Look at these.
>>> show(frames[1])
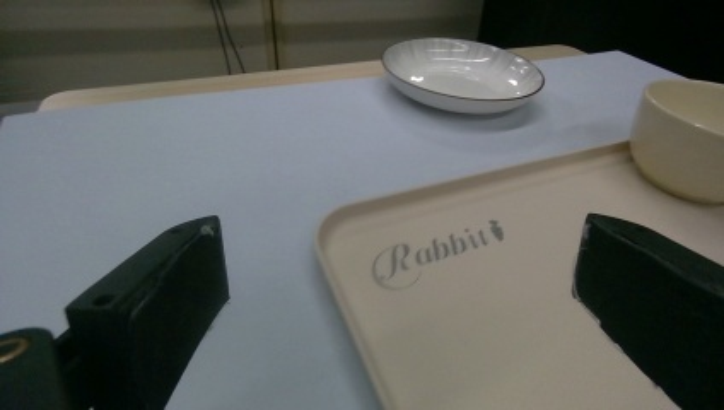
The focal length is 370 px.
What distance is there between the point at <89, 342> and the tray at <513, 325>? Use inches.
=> About 7.9 in.
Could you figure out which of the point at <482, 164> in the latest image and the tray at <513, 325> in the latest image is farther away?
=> The point at <482, 164> in the latest image.
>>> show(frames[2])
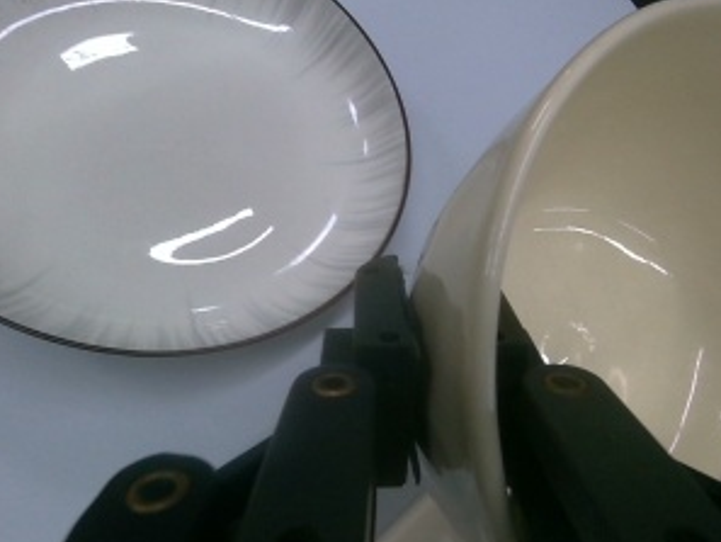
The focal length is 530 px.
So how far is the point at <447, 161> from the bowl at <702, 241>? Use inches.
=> About 5.4 in.
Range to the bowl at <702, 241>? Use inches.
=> About 5.0 in.
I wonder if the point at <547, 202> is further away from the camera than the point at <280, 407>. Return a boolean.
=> False
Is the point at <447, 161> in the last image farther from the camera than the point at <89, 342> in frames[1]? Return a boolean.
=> True
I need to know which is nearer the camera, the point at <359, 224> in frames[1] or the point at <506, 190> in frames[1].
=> The point at <359, 224> in frames[1].
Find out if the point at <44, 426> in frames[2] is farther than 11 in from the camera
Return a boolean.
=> False
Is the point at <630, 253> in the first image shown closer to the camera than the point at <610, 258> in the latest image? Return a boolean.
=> True
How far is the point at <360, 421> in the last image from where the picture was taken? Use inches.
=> About 2.3 in.
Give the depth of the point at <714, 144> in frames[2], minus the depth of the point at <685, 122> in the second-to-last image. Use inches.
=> -6.0 in.
